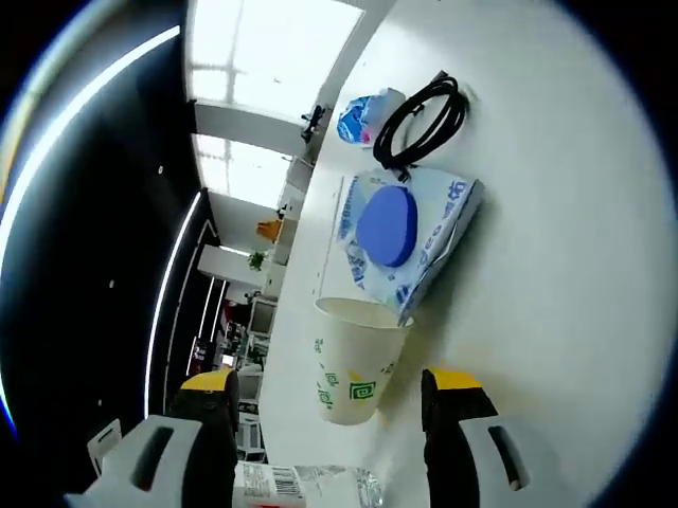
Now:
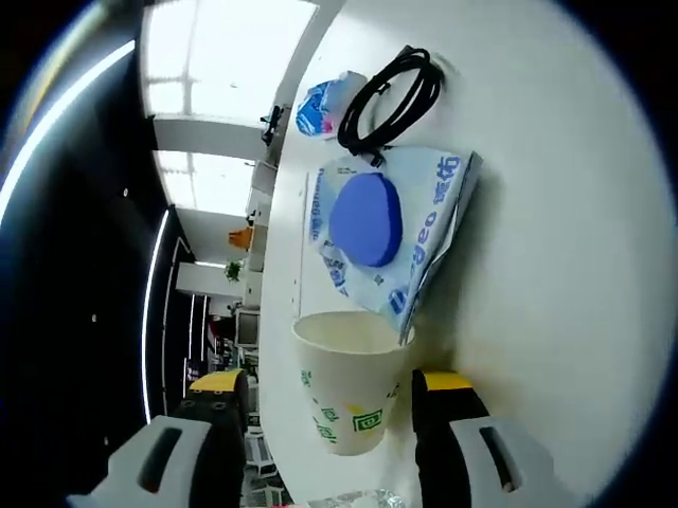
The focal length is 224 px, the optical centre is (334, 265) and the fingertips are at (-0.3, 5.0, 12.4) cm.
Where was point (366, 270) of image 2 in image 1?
[382, 269]
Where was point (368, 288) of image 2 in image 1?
[381, 283]
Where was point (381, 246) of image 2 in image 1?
[397, 249]
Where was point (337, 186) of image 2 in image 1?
[368, 194]
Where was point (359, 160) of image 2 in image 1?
[389, 173]
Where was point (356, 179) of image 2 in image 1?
[385, 189]
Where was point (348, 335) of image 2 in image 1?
[359, 314]
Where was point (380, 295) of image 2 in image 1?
[390, 289]
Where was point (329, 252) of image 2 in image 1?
[354, 251]
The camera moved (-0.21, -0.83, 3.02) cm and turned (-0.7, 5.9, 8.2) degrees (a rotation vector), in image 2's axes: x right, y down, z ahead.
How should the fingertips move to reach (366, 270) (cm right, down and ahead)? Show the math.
In image 1: (382, 269)
Lens distortion: small
With the camera's turn undone = (382, 269) rotated by (0.7, -5.9, -8.2) degrees = (358, 261)
Parallax in y = 261 − 270 = -9 px, too small to triangulate
Depth ≈ 17.3 cm
Right of the camera = (x − centre x) × depth / focal length = (366 − 334) × 17.3 / 224 = 2.5 cm
Down from the camera = (y − centre y) × depth / focal length = (270 − 265) × 17.3 / 224 = 0.4 cm
From the fingertips = (right, down, depth) − fingertips = (2.5, 0.4, 17.3) − (-0.3, 5.0, 12.4) = (2.8, -4.6, 4.9) cm
Would closing now pinch that exact spot? no
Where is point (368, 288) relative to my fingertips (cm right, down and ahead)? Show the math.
In image 1: (381, 283)
Lens distortion: small
With the camera's turn undone = (381, 283) rotated by (0.7, -5.9, -8.2) degrees = (359, 275)
Parallax in y = 275 − 288 = -13 px
Pixels from centre = 275 − 265 = 10 px
Depth = (focal length × move down − pixels from centre × move ahead) / parallax = (224 × (-0.83) − 10 × 3.02) / (-13) = (-185.92 − 30.2) / (-13) = -216.12 / (-13) = 16.6 cm
Right of the camera = (x − centre x) × depth / focal length = (368 − 334) × 16.6 / 224 = 2.5 cm
Down from the camera = (y − centre y) × depth / focal length = (288 − 265) × 16.6 / 224 = 1.7 cm
From the fingertips = (right, down, depth) − fingertips = (2.5, 1.7, 16.6) − (-0.3, 5.0, 12.4) = (2.8, -3.3, 4.2) cm
Would closing now pinch that exact spot? no
